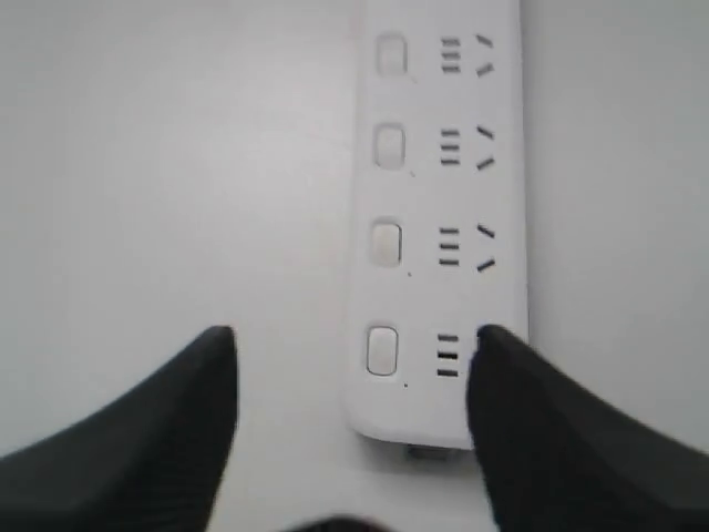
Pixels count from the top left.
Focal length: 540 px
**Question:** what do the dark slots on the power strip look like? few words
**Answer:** short parallel bars and slanted dashes

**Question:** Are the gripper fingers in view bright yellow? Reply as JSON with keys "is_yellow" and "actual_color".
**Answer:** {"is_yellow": false, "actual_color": "black"}

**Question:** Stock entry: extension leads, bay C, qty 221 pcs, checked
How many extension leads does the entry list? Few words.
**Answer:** 221 pcs

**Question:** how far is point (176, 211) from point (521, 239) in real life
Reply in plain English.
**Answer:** That's roughly 6.6 inches.

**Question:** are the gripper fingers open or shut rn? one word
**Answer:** Open

